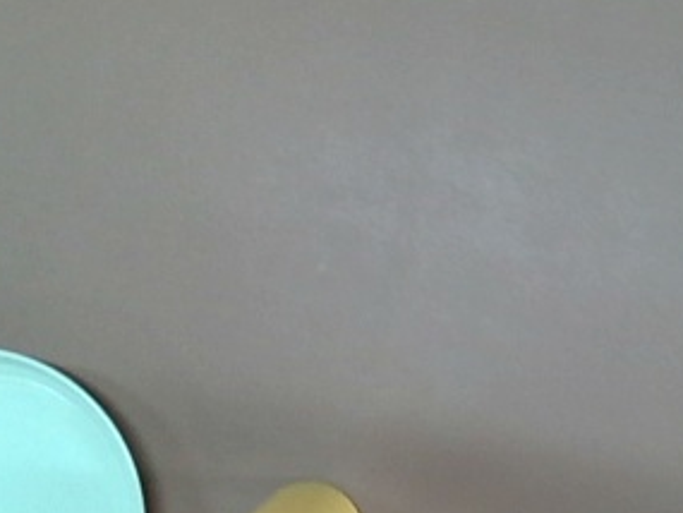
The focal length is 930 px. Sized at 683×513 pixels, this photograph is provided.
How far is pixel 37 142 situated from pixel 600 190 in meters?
0.326

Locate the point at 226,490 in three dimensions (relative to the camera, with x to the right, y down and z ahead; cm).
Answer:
(-6.7, 13.7, 53.3)

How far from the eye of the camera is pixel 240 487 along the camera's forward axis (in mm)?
532

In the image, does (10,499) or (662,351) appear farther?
(10,499)

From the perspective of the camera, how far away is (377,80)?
537 mm

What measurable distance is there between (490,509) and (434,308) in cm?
11.8

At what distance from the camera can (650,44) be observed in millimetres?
517

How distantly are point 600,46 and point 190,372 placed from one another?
0.294m

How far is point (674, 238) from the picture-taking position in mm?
508

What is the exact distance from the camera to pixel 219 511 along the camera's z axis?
533 millimetres

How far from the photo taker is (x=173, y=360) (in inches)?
21.36

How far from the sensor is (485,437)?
514 mm

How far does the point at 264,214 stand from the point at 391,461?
0.159m

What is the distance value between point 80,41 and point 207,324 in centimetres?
18.0

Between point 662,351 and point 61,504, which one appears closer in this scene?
point 662,351

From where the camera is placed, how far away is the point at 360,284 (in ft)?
1.739

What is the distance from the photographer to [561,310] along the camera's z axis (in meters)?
0.514

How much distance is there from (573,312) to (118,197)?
270mm

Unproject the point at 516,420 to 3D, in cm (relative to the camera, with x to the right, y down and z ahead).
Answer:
(9.9, 9.3, 51.3)

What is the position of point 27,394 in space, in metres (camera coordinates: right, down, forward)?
(-0.183, 0.081, 0.543)
